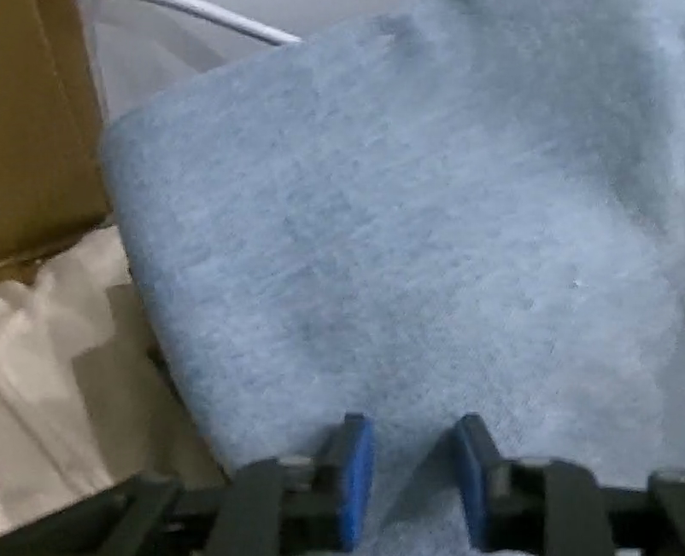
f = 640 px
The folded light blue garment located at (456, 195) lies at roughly 171 mm from the camera.
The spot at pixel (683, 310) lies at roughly 165 mm from the camera.
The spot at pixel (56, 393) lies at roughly 265 mm from the camera.
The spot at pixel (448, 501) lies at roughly 143 mm from the camera.
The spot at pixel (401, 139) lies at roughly 175 mm from the camera.
